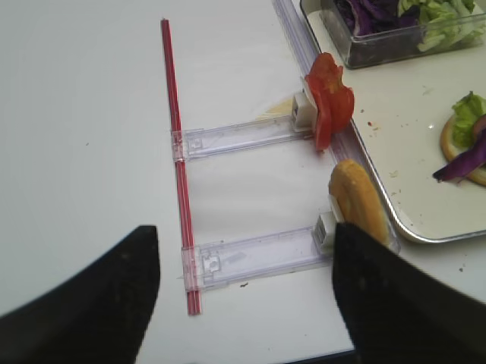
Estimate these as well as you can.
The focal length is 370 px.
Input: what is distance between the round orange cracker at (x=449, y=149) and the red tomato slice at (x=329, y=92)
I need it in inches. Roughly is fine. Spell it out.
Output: Five inches.
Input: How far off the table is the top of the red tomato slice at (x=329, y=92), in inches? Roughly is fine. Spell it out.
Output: Two inches.
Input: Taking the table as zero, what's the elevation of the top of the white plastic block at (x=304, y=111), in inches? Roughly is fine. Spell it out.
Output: Two inches.
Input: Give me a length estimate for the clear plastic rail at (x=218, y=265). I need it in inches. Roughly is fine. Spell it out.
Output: Five inches.
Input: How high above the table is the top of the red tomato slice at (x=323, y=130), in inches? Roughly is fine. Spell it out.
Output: Two inches.
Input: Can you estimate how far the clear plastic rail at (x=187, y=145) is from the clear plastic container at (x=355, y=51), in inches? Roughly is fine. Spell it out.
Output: Nine inches.
